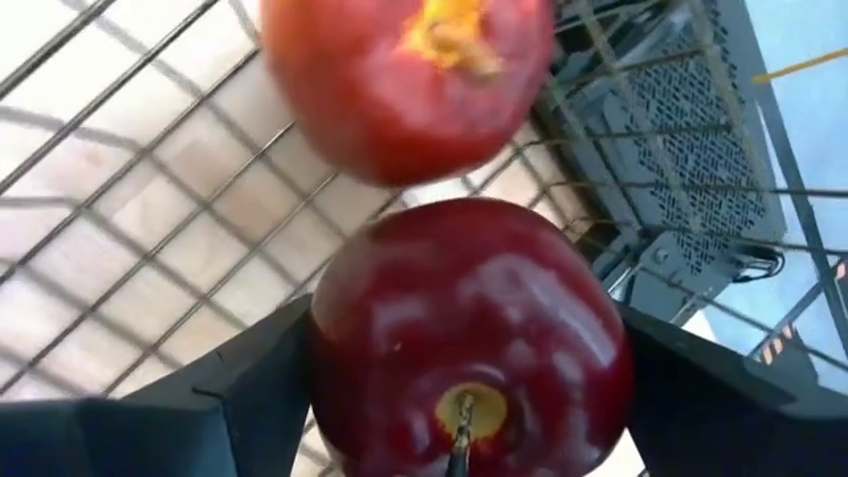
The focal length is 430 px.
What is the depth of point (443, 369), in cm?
7.4
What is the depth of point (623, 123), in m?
0.184
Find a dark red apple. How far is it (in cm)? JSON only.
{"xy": [464, 309], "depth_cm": 7.3}
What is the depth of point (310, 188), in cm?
17.2
